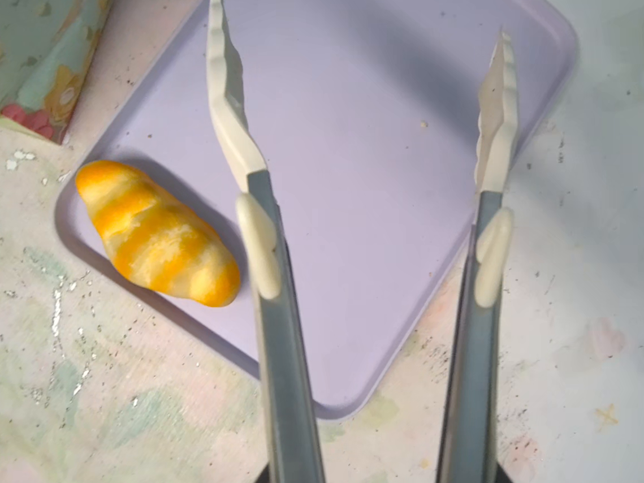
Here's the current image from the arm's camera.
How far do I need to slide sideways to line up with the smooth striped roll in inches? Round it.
left: 6

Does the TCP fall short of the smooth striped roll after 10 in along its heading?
no

